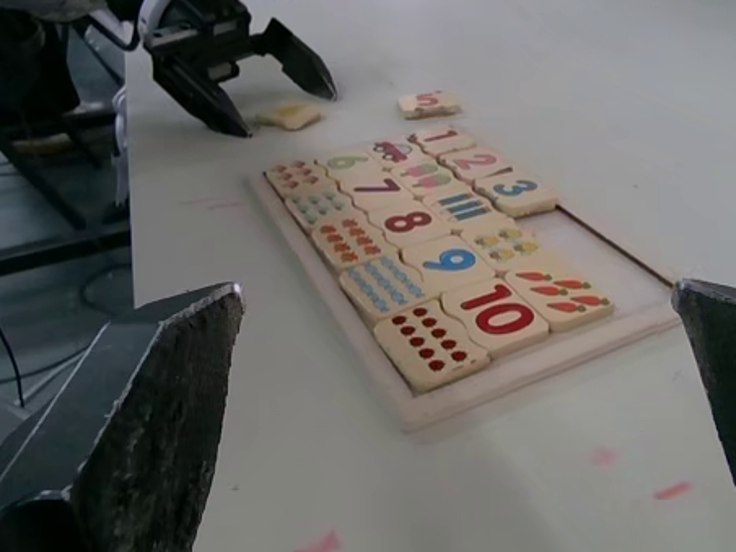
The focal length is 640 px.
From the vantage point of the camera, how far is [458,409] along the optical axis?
19.8 centimetres

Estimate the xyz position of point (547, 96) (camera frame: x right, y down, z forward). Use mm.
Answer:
(119, -118, 412)

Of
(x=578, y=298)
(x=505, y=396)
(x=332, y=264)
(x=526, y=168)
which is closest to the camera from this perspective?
(x=505, y=396)

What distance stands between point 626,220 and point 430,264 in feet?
0.320

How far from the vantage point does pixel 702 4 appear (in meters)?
0.580

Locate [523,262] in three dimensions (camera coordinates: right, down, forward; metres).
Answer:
(0.062, -0.005, 0.252)

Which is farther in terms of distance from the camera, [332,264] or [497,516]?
[332,264]

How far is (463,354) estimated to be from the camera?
0.696 feet

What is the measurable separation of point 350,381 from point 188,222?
0.477ft

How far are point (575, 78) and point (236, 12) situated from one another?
23.5cm

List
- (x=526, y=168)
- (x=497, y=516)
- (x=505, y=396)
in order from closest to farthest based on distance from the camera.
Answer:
(x=497, y=516), (x=505, y=396), (x=526, y=168)

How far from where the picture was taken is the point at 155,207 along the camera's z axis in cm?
33.2

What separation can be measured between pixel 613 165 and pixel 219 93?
243 mm

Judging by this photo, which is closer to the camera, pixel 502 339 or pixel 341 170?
pixel 502 339

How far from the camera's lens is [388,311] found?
0.234m

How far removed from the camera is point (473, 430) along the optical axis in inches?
7.59

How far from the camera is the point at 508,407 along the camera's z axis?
0.199m

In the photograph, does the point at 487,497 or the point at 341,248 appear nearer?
the point at 487,497

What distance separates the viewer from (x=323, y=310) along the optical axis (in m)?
0.246

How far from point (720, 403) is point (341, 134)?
0.326 metres

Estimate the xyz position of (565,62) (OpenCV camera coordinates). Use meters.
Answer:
(0.148, -0.160, 0.467)

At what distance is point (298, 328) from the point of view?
0.240 metres

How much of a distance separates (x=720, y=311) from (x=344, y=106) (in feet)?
1.209
